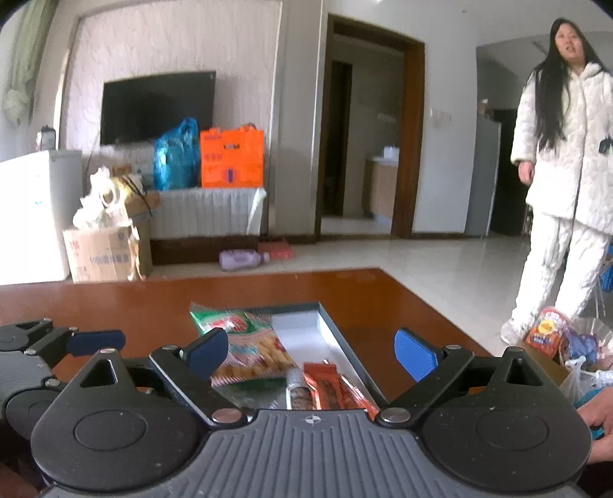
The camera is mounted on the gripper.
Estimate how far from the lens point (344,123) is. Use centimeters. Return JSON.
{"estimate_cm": 343}
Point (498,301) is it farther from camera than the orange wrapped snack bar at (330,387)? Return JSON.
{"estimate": true}
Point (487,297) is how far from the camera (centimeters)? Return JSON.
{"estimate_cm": 162}
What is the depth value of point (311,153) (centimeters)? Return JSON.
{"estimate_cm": 223}
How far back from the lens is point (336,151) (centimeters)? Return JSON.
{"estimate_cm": 354}
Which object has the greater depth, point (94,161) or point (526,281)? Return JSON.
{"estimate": "point (94,161)"}
